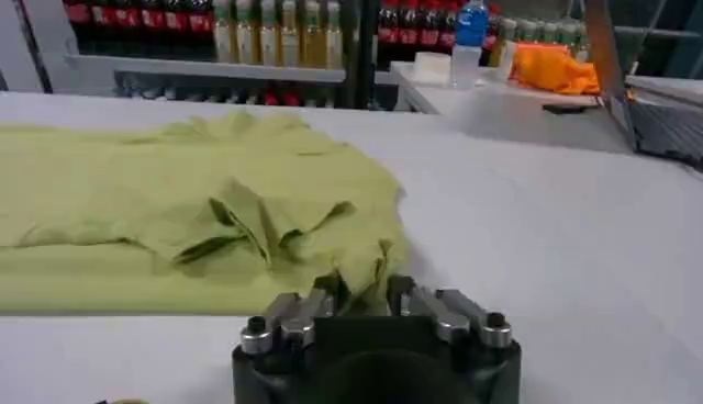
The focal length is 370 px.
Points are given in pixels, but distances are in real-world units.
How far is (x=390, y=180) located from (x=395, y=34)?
1050 mm

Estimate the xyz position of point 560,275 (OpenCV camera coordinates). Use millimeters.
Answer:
(140, 45, 247)

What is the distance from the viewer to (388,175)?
13.43 inches

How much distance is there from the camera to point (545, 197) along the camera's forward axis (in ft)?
1.12

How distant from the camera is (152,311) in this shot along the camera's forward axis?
0.632 ft

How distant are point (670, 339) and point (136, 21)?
56.06 inches

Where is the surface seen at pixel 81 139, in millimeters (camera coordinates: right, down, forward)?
(-268, -67, 352)

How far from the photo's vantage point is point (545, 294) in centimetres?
22.8

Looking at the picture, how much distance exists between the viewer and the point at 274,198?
0.933 feet

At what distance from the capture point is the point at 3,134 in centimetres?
34.4

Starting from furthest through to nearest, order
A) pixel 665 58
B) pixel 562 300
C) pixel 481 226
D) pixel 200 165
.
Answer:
pixel 665 58 > pixel 200 165 > pixel 481 226 > pixel 562 300

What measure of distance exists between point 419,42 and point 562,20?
531mm

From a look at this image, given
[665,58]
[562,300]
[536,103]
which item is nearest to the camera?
[562,300]

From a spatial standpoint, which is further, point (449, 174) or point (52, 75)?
point (52, 75)

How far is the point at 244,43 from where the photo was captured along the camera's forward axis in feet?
3.85

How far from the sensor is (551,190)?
0.35m

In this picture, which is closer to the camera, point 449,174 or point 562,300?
point 562,300

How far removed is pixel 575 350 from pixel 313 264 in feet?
0.51

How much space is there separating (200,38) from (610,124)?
116.2cm

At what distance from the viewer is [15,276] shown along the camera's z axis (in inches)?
7.91

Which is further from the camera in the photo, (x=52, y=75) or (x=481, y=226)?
(x=52, y=75)

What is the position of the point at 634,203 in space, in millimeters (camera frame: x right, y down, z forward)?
(270, -5, 348)

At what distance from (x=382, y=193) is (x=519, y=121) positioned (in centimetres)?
33.3
